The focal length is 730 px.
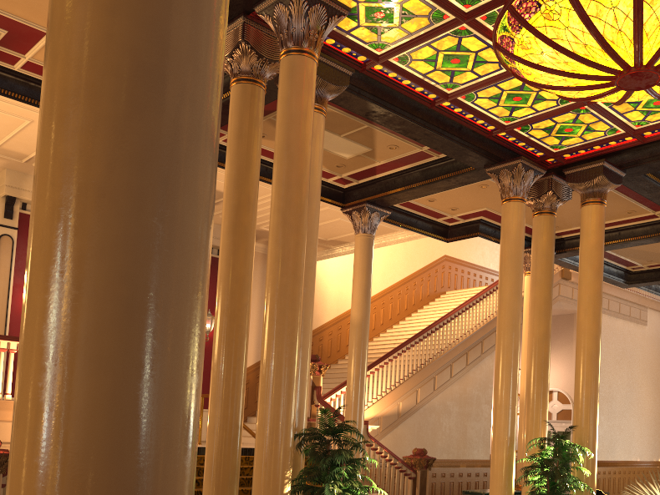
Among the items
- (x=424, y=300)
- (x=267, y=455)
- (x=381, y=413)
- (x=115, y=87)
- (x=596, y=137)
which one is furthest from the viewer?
(x=424, y=300)

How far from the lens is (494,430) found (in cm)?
1010

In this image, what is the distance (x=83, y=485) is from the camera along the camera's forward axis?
4.07ft

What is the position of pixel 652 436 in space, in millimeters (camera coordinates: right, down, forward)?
(10633, 6106, 22679)

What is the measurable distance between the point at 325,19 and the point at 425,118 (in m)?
2.96

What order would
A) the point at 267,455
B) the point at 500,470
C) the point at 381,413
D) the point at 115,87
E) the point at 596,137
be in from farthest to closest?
1. the point at 381,413
2. the point at 596,137
3. the point at 500,470
4. the point at 267,455
5. the point at 115,87

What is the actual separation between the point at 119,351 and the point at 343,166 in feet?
36.6

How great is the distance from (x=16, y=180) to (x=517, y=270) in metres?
9.13

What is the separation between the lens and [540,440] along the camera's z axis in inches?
373

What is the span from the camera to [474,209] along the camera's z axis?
14.1 metres

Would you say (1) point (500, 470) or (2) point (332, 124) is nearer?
(1) point (500, 470)

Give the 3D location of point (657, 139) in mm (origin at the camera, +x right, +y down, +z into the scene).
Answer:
(4567, -1489, 10458)

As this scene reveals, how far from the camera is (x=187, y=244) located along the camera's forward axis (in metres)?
1.43

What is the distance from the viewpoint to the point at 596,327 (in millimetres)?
10296

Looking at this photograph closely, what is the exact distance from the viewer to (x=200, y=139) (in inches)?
58.9

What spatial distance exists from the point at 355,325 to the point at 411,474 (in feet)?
10.2

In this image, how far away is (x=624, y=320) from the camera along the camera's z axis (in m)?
22.2

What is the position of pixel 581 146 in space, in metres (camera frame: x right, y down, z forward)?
(3.65, -1.45, 10.92)

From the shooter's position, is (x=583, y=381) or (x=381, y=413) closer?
(x=583, y=381)

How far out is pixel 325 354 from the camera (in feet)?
61.9

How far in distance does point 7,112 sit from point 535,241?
8.11 meters

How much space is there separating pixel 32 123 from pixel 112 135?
37.0 feet
